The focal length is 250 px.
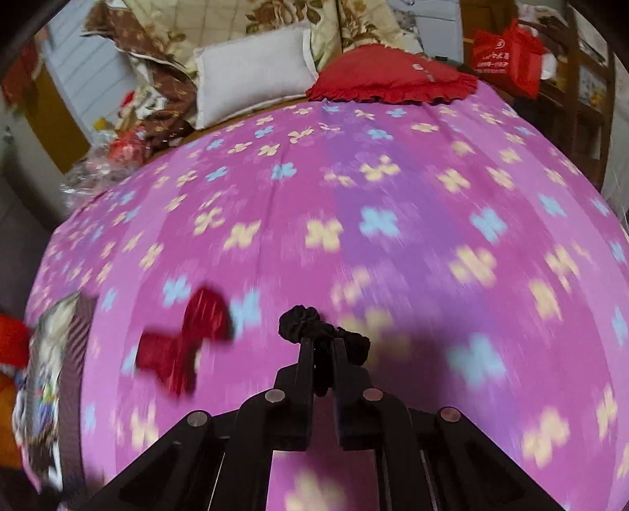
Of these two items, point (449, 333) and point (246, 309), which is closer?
point (449, 333)

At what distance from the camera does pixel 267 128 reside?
1.464ft

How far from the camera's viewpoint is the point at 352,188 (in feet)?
0.888

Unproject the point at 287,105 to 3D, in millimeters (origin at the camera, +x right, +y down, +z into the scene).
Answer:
(-78, -439, 630)

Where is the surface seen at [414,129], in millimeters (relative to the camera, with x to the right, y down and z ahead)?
(155, -203, 337)

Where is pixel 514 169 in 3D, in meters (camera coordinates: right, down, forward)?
(0.269, -0.127, 0.246)

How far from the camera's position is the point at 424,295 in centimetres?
17.8

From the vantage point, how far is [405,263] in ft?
0.652

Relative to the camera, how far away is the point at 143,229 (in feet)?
1.112

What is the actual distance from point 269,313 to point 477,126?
17.29 inches

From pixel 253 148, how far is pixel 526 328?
0.445 m

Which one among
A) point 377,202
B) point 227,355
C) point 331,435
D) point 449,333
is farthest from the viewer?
point 377,202

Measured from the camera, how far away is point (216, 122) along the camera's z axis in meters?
0.683

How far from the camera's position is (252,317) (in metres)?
0.199

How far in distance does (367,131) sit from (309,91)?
37.0 cm

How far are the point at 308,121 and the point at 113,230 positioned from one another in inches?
17.31

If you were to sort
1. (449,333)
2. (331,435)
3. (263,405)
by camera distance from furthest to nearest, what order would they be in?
(449,333) → (331,435) → (263,405)

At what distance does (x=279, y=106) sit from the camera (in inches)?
25.22

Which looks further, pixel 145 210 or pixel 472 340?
pixel 145 210

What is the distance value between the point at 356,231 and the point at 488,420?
0.195 metres

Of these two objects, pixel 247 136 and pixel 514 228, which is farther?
pixel 247 136

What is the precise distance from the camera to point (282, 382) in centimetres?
8.4

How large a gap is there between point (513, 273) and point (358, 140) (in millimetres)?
271
